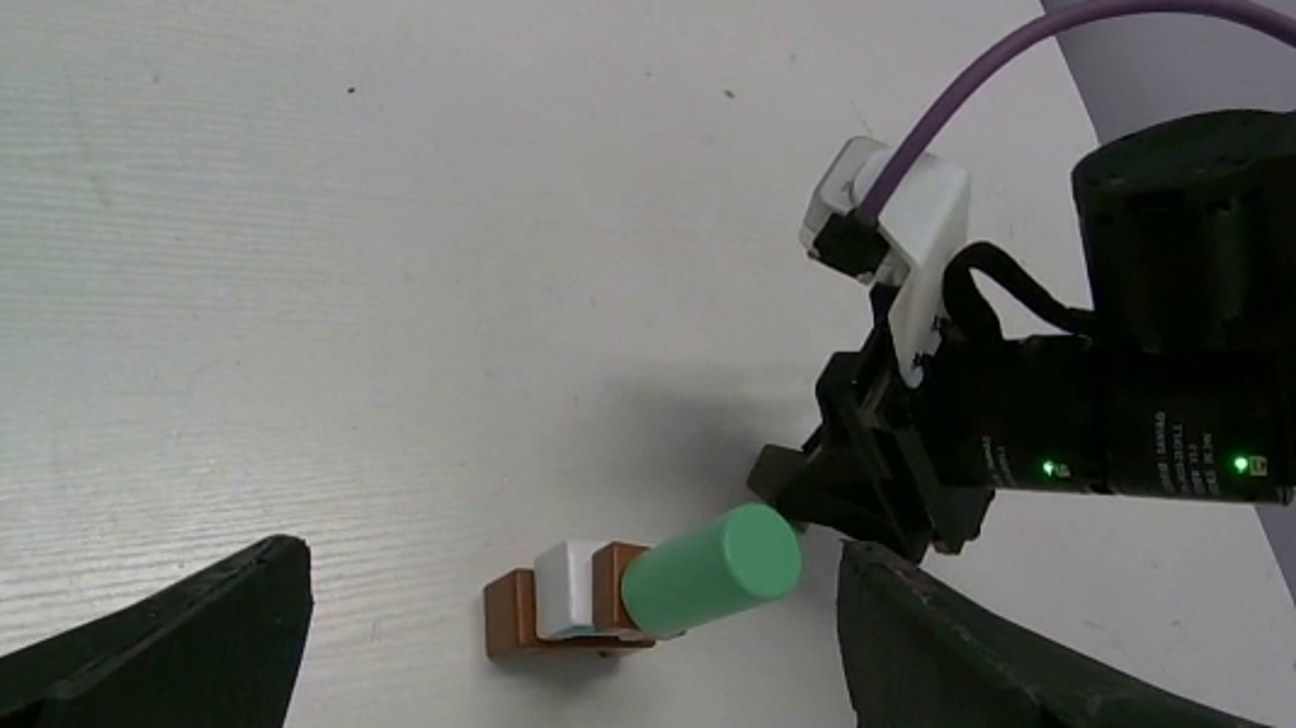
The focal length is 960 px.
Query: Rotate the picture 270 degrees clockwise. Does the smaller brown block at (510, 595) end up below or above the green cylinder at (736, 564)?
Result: below
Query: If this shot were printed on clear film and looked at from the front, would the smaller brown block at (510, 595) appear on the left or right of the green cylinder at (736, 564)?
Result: left
